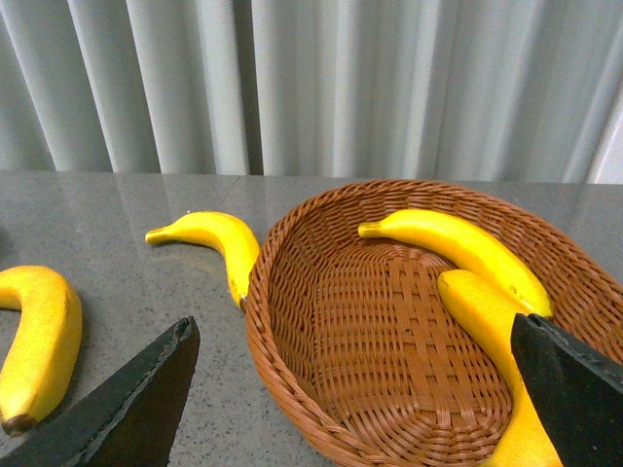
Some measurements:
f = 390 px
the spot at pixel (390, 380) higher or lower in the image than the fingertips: Lower.
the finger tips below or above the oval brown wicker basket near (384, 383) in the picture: Above.
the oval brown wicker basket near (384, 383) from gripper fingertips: 18 centimeters.
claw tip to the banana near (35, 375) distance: 24 centimeters.
